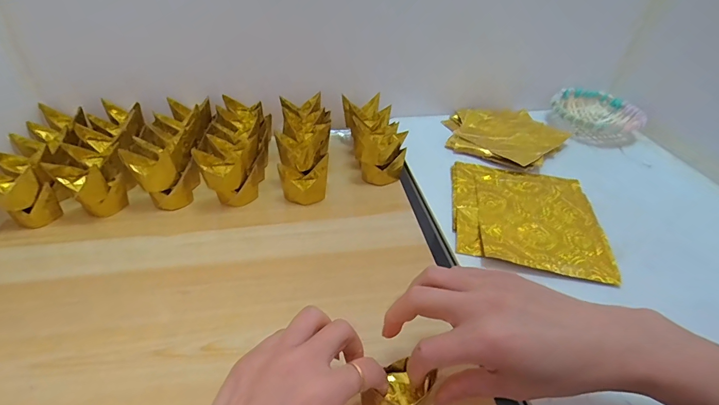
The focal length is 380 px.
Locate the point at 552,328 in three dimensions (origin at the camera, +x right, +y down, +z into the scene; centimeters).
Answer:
(10.8, 7.1, 21.8)

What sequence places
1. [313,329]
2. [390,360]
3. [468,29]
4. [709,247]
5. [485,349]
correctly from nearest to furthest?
[485,349]
[313,329]
[390,360]
[709,247]
[468,29]

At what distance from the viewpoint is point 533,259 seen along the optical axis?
0.367 meters

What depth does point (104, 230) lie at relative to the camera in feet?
1.339

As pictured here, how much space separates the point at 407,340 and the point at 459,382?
0.218 ft

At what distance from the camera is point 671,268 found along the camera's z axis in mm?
376

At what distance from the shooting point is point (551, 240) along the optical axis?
1.279ft

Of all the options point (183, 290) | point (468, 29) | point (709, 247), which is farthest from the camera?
point (468, 29)

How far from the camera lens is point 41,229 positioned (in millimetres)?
404

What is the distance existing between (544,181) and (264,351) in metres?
0.389

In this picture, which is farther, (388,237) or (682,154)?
(682,154)

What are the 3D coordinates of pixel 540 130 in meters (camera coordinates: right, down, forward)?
(0.263, -0.105, 0.572)

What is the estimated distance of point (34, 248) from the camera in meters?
0.380

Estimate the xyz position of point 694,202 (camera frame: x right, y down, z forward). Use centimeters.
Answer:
(38.1, 0.1, 45.1)

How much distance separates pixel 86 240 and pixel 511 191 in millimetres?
471

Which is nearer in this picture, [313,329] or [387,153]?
[313,329]

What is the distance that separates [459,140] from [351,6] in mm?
381

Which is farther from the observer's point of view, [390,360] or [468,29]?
[468,29]

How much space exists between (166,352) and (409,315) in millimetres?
198

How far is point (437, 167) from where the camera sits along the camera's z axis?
0.504 m

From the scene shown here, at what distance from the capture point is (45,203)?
39.6 centimetres

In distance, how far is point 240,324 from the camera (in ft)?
1.050

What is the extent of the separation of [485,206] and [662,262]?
0.555 ft
